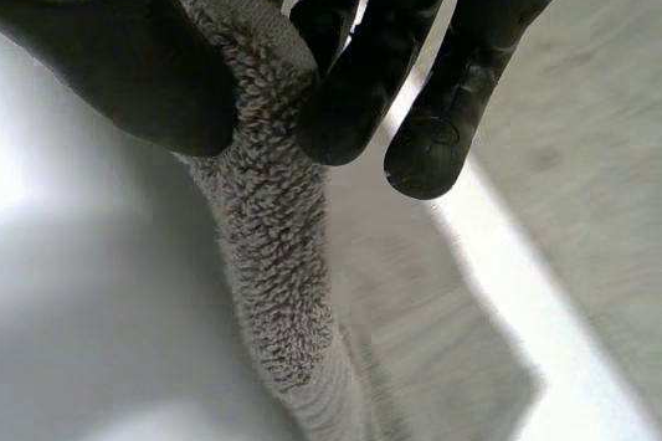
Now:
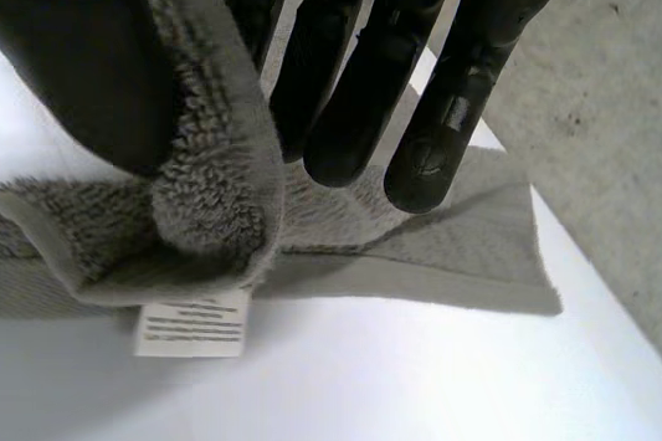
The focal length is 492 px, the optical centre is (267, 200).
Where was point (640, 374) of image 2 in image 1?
[597, 388]
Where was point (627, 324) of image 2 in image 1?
[591, 343]
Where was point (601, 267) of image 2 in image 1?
[570, 290]
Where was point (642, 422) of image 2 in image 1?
[594, 430]
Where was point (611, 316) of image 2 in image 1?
[576, 335]
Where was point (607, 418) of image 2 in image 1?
[561, 423]
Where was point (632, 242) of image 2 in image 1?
[598, 269]
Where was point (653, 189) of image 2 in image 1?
[617, 221]
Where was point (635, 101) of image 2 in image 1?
[602, 141]
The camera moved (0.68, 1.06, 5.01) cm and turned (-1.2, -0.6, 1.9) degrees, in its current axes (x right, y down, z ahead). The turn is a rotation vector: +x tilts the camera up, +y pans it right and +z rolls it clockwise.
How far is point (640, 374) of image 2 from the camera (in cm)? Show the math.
In image 1: (597, 388)
Lens distortion: small
With the camera's turn undone = (597, 388) rotated by (1.2, 0.6, -1.9) degrees = (608, 366)
Parallax in x = 608 − 640 = -32 px
Pixels from centre = 608 − 267 = 341 px
Depth = (focal length × move right − pixels from centre × move ahead) / parallax = (492 × 0.68 − 341 × 5.01) / (-32) = (334.56 − 1708.41) / (-32) = -1373.85 / (-32) = 42.9 cm
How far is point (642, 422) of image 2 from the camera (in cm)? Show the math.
In image 1: (594, 430)
Lens distortion: small
With the camera's turn undone = (594, 430) rotated by (1.2, 0.6, -1.9) degrees = (606, 408)
Parallax in x = 606 − 642 = -36 px
Pixels from centre = 606 − 267 = 339 px
Depth = (focal length × move right − pixels from centre × move ahead) / parallax = (492 × 0.68 − 339 × 5.01) / (-36) = (334.56 − 1698.39) / (-36) = -1363.83 / (-36) = 37.9 cm
